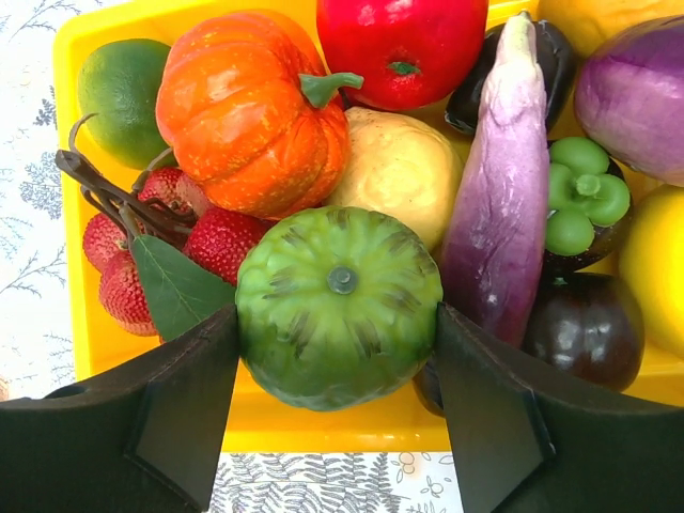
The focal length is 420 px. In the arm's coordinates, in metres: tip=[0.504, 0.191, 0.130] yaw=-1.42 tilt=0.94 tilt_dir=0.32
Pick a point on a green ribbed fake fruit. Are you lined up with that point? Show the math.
Green ribbed fake fruit: pixel (337, 306)
Where the gripper would land if it went straight down: (338, 315)
Offset right in the image ≈ 0.005 m
Offset up in the image ≈ 0.005 m
Image right, in the arm's axes = (cos(yaw), sin(yaw)) = (cos(-1.42), sin(-1.42)) = (0.150, -0.989)
Image up, in the arm's axes = (-sin(yaw), cos(yaw)) = (0.989, 0.150)
Move = offset right * image right + offset up * image up = 0.005 * (0.150, -0.989) + 0.005 * (0.989, 0.150) = (0.006, -0.004) m
Target = tip + move = (0.504, 0.191) + (0.006, -0.004) = (0.510, 0.187) m
Length of the move = sqrt(0.006^2 + (-0.004)^2) = 0.007 m
Lined up (within 0.02 m)? 0.007 < 0.02, so yes
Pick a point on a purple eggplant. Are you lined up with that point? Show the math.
Purple eggplant: pixel (508, 204)
Where the gripper would land if it went straight down: (338, 315)
Offset right in the image ≈ 0.061 m
Offset up in the image ≈ 0.041 m
Image right, in the arm's axes = (cos(yaw), sin(yaw)) = (cos(-1.42), sin(-1.42)) = (0.150, -0.989)
Image up, in the arm's axes = (-sin(yaw), cos(yaw)) = (0.989, 0.150)
Move = offset right * image right + offset up * image up = 0.061 * (0.150, -0.989) + 0.041 * (0.989, 0.150) = (0.050, -0.054) m
Target = tip + move = (0.504, 0.191) + (0.050, -0.054) = (0.554, 0.137) m
Length of the move = sqrt(0.050^2 + (-0.054)^2) = 0.074 m
Lined up (within 0.02 m)? 0.074 >= 0.02, so no
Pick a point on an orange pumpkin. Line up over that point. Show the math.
Orange pumpkin: pixel (251, 107)
Where the gripper would land if it went straight down: (338, 315)
Offset right in the image ≈ -0.024 m
Offset up in the image ≈ 0.069 m
Image right, in the arm's axes = (cos(yaw), sin(yaw)) = (cos(-1.42), sin(-1.42)) = (0.150, -0.989)
Image up, in the arm's axes = (-sin(yaw), cos(yaw)) = (0.989, 0.150)
Move = offset right * image right + offset up * image up = -0.024 * (0.150, -0.989) + 0.069 * (0.989, 0.150) = (0.065, 0.034) m
Target = tip + move = (0.504, 0.191) + (0.065, 0.034) = (0.569, 0.225) m
Length of the move = sqrt(0.065^2 + 0.034^2) = 0.073 m
Lined up to begin with (within 0.02 m)? 0.073 >= 0.02, so no
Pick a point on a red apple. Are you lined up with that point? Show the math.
Red apple: pixel (401, 44)
Where the gripper would land if it went straight down: (338, 315)
Offset right in the image ≈ 0.021 m
Offset up in the image ≈ 0.107 m
Image right, in the arm's axes = (cos(yaw), sin(yaw)) = (cos(-1.42), sin(-1.42)) = (0.150, -0.989)
Image up, in the arm's axes = (-sin(yaw), cos(yaw)) = (0.989, 0.150)
Move = offset right * image right + offset up * image up = 0.021 * (0.150, -0.989) + 0.107 * (0.989, 0.150) = (0.109, -0.005) m
Target = tip + move = (0.504, 0.191) + (0.109, -0.005) = (0.613, 0.186) m
Length of the move = sqrt(0.109^2 + (-0.005)^2) = 0.109 m
Lined up (within 0.02 m)? 0.109 >= 0.02, so no
